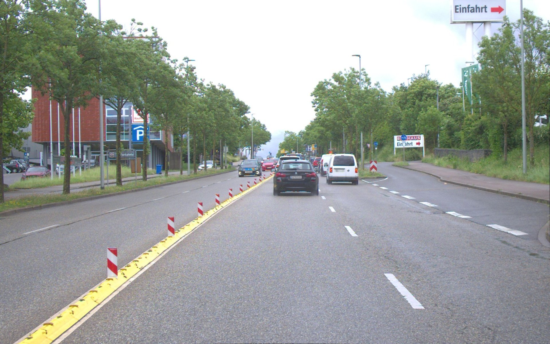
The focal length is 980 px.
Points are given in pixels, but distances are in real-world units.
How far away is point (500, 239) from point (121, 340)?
12299 millimetres

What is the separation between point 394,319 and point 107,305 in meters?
2.95

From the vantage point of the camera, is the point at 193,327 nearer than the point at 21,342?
No

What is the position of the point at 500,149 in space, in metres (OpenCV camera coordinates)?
(17.06, -1.43, 73.82)

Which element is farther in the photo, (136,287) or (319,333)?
(136,287)

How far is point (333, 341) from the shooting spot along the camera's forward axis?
323 inches

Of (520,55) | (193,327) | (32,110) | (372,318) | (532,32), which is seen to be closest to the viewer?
(193,327)

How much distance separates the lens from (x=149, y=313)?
31.6 feet

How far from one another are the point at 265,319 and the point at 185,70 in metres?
46.6

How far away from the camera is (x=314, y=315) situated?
9583 mm

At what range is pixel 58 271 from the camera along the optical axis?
13362mm

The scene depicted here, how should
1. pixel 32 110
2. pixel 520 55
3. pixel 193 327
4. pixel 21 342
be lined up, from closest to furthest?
1. pixel 21 342
2. pixel 193 327
3. pixel 520 55
4. pixel 32 110

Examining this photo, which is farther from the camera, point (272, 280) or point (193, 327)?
point (272, 280)

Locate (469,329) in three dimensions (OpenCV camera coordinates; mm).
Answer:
(1787, 1458, 8943)

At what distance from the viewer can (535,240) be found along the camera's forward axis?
18.8 meters

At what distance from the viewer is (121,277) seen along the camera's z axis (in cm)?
1138

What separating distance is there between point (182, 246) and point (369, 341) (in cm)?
891

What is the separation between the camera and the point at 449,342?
8.27 metres

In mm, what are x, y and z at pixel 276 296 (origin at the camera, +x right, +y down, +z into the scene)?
(35, 1408, 10885)

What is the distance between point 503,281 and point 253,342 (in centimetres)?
524

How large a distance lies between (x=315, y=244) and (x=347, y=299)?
6.60 metres

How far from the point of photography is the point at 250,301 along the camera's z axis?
10516 mm

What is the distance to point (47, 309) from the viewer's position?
32.7 feet
